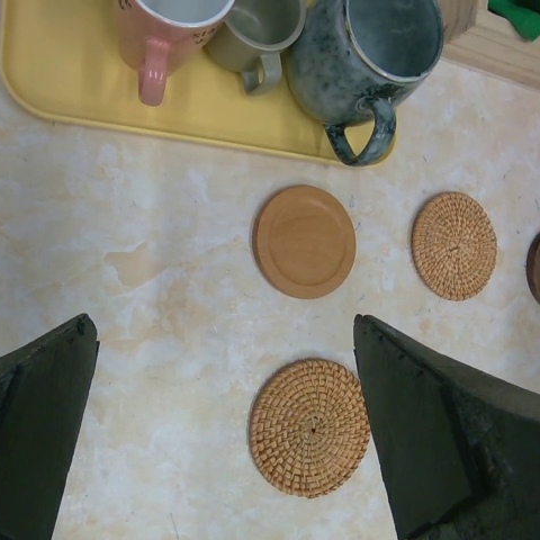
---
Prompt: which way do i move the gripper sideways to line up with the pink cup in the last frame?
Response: left

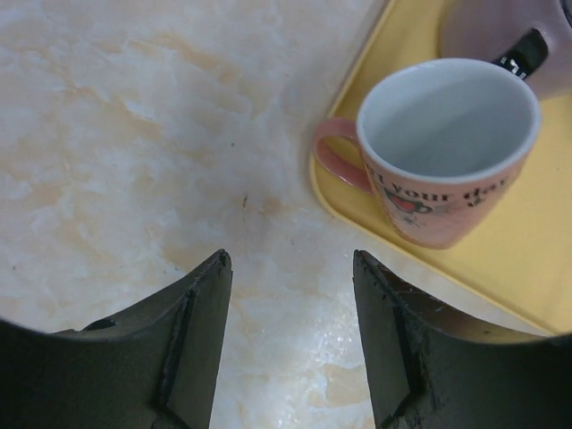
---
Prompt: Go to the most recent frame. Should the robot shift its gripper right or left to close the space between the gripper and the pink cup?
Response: right

